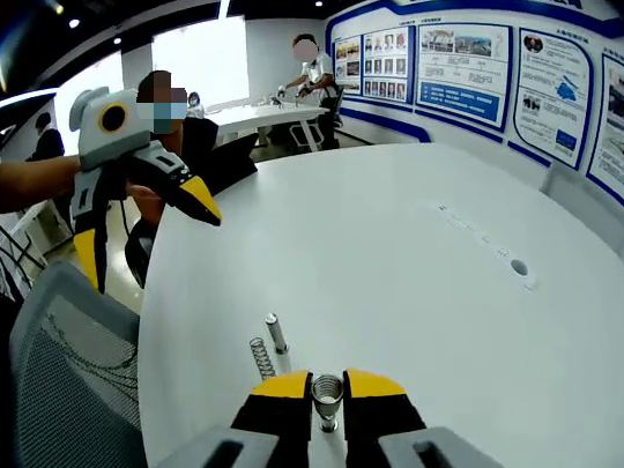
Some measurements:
Operator: How far does the camera sit from the surface at 138,279? (Unit: millimeters)
Robot: ~859 millimeters.
Operator: Estimate depth: the surface at 369,134. (Unit: millimeters)
Robot: ~3492 millimeters.
Operator: Which lies at the greater depth: the surface at 344,134 or the surface at 207,410?
Robot: The surface at 344,134.
Operator: Next, the distance between the surface at 517,381 and the surface at 207,410. (Unit: millimeters)
Robot: ~339 millimeters.
Operator: Is the camera closer to the surface at 264,157 than to the surface at 484,296? True or false?
Robot: False.
Operator: How far back from the lens is the surface at 517,381? (Unit: millimeters)
Robot: ~161 millimeters.
